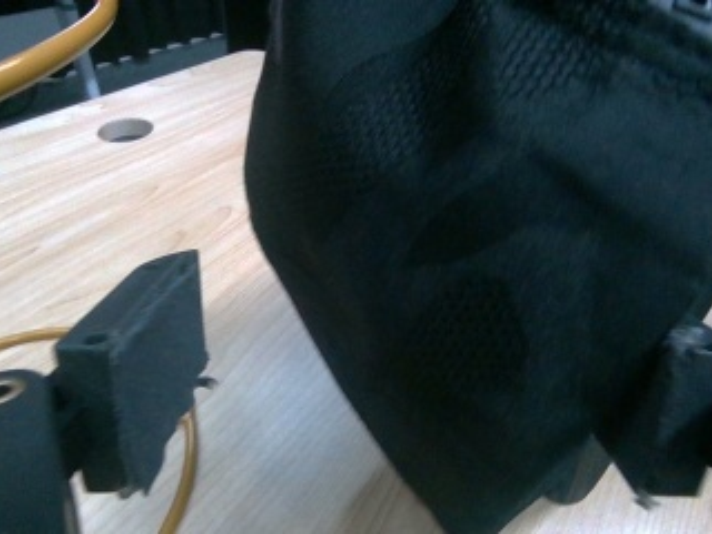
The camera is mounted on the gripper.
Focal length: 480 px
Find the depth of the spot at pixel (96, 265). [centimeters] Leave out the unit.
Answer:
30.2
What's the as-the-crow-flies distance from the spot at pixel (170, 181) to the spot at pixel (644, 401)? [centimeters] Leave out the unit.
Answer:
37.4
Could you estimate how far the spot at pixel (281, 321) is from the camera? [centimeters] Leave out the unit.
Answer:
27.9
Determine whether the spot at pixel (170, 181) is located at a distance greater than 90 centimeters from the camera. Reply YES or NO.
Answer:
NO.
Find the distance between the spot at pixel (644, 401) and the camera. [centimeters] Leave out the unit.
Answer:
7.7
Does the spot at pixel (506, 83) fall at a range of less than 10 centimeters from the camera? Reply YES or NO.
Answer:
YES.
